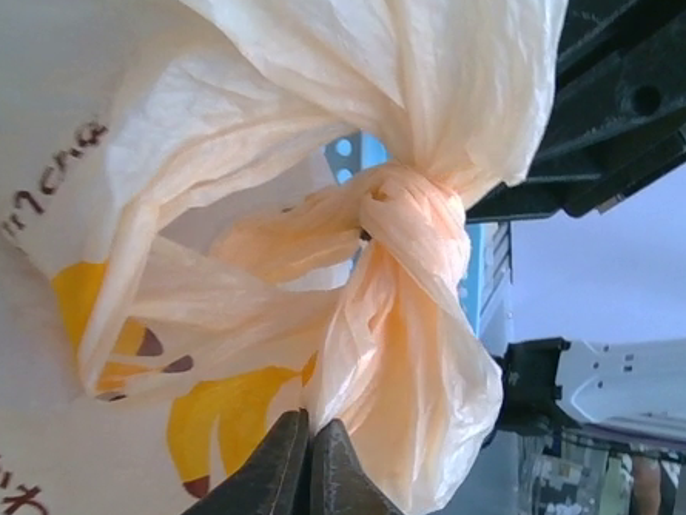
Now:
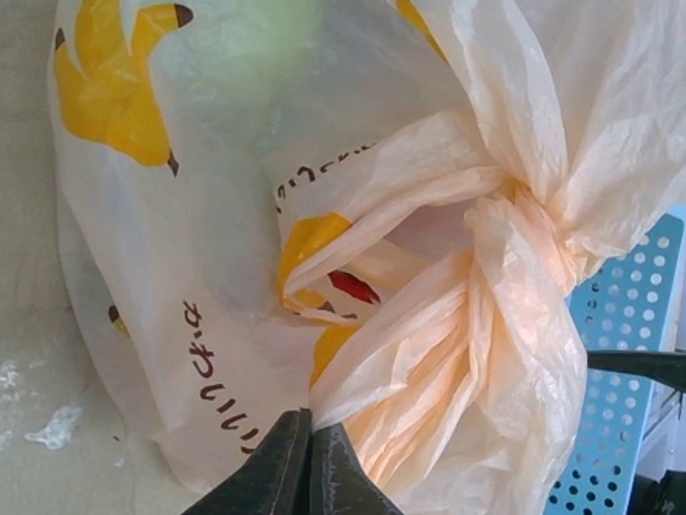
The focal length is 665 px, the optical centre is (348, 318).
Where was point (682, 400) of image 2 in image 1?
[511, 264]
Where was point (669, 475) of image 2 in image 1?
[511, 349]
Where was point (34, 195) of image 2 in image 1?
out of view
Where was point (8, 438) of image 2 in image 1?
out of view
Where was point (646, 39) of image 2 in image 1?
out of view
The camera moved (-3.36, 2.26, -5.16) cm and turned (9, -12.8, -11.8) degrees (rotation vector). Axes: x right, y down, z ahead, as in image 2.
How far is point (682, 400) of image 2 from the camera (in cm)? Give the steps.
In image 1: (511, 264)
Lens distortion: small
Without the rotation = (511, 264) rotated by (-9, 12.8, 11.8) degrees = (678, 422)
Parallax in y = 422 - 400 = 22 px
Pixels from centre = 422 - 318 = 104 px
Depth = (focal length * move down - pixels from centre * move ahead) / parallax = (665 * 2.26 - 104 * (-5.16)) / 22 = (1502.9 - (-536.64)) / 22 = 2039.54 / 22 = 92.7 cm
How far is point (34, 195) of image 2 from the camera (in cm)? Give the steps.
In image 1: out of view, so can't triangulate
Depth ~ 23.8 cm
